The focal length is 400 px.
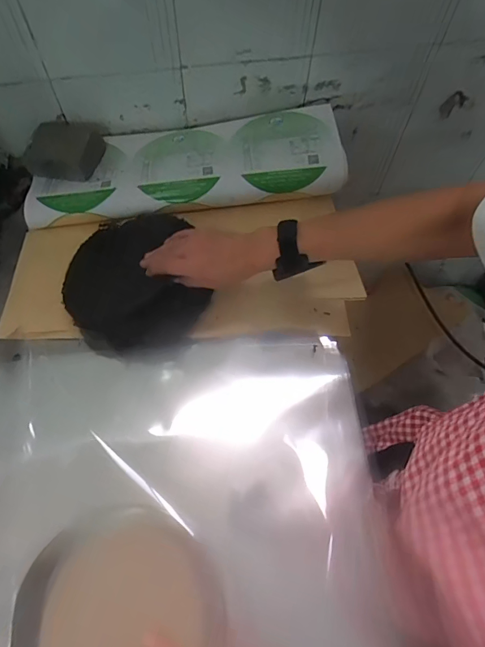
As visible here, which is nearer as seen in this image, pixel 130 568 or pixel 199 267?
pixel 130 568

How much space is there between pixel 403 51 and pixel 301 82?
158 mm

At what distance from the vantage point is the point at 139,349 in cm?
52.0

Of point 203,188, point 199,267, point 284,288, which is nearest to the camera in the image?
point 199,267

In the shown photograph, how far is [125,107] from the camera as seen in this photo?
25.54 inches

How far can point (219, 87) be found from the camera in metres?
0.650

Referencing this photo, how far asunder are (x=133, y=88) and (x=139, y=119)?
0.051m

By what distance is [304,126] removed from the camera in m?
0.637

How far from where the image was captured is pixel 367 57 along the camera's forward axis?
2.122ft

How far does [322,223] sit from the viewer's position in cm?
44.4

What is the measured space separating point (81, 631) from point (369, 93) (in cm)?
82.1

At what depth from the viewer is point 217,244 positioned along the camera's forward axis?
0.479m

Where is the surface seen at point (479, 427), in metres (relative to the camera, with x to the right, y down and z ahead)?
(0.154, 0.069, 0.268)

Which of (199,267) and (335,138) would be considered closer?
(199,267)

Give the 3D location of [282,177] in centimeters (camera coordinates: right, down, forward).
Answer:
(5.7, -21.8, 61.0)

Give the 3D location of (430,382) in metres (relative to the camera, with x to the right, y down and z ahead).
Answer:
(0.430, 0.140, 0.940)

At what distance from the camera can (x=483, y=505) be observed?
0.239 metres

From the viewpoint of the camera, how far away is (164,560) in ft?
1.170

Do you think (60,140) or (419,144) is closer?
(60,140)

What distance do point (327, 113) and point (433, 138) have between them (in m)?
0.268

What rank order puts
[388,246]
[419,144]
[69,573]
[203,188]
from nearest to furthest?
[69,573]
[388,246]
[203,188]
[419,144]

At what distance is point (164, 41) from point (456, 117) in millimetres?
537

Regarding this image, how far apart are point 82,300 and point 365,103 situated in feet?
1.911
